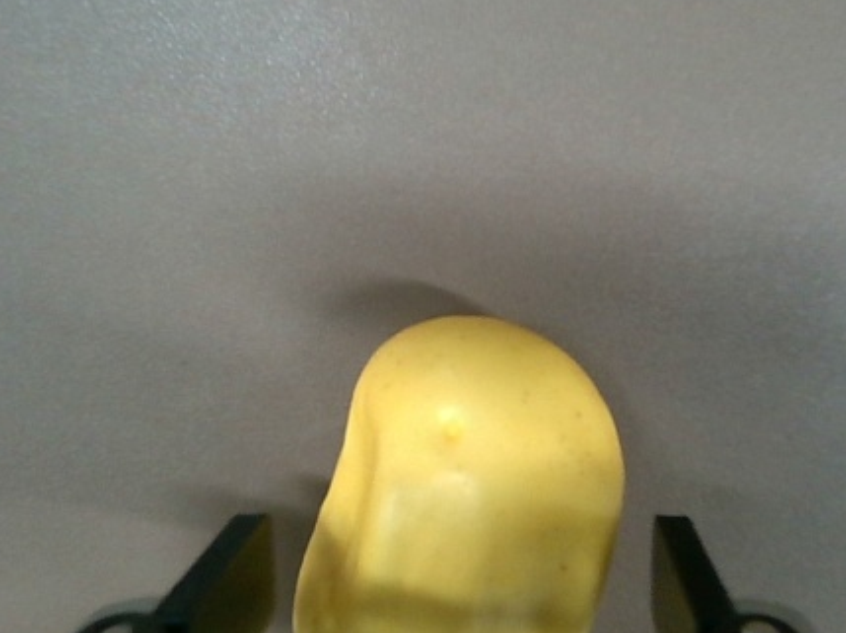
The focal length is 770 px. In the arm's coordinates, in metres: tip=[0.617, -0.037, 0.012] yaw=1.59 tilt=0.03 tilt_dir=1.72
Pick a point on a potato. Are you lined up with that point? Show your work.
Potato: pixel (466, 537)
Going straight down, the gripper lands at: (462, 575)
Error right in the image ~ 0.002 m
Error up in the image ~ 0.026 m
Image right, in the arm's axes = (cos(yaw), sin(yaw)) = (cos(1.59), sin(1.59)) = (-0.019, 1.000)
Image up, in the arm's axes = (-sin(yaw), cos(yaw)) = (-1.000, -0.019)
Move = error right * image right + error up * image up = 0.002 * (-0.019, 1.000) + 0.026 * (-1.000, -0.019) = (-0.026, 0.002) m
Goal = tip + move = (0.617, -0.037) + (-0.026, 0.002) = (0.591, -0.035) m
Length of the move = sqrt((-0.026)**2 + 0.002**2) = 0.026 m
Lined up (within 0.02 m)? 0.026 >= 0.02, so no
